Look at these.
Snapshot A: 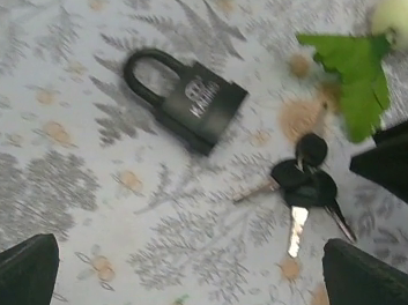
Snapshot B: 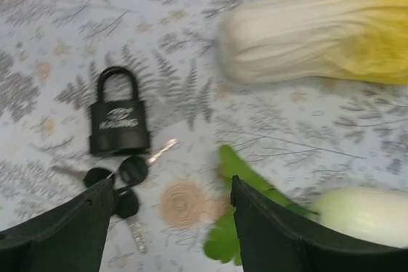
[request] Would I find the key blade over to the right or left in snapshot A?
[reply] right
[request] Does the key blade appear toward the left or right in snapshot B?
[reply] left
